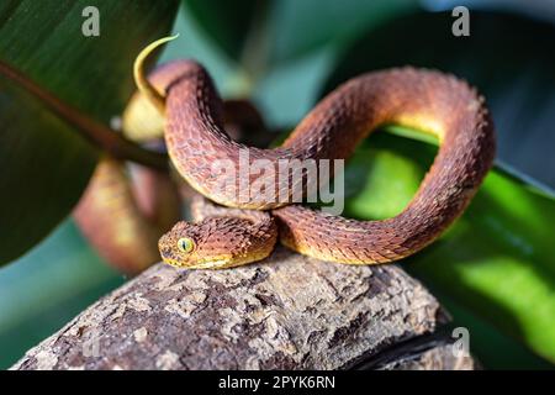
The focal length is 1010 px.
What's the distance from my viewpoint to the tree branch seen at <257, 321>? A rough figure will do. About 0.31 m.
